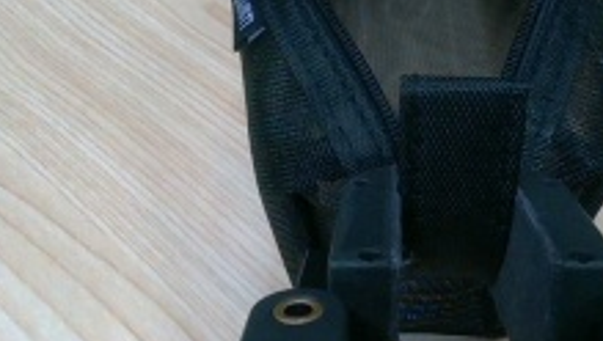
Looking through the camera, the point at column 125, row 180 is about 0.192 m away.
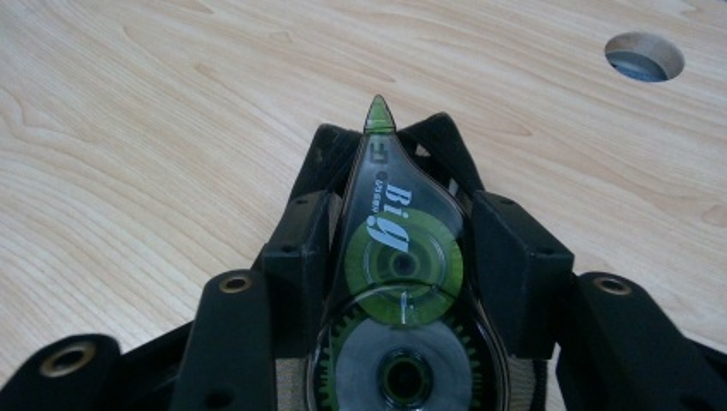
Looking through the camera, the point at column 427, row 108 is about 0.249 m away.
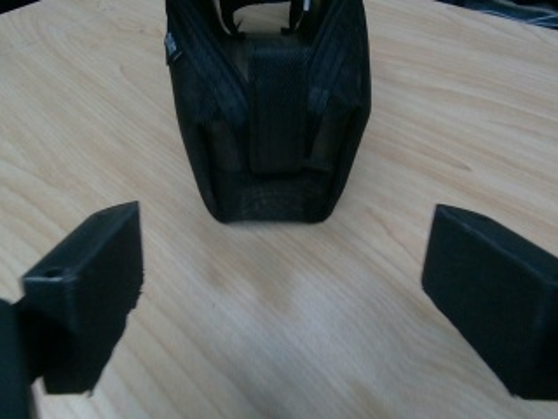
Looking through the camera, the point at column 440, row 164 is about 0.205 m away.
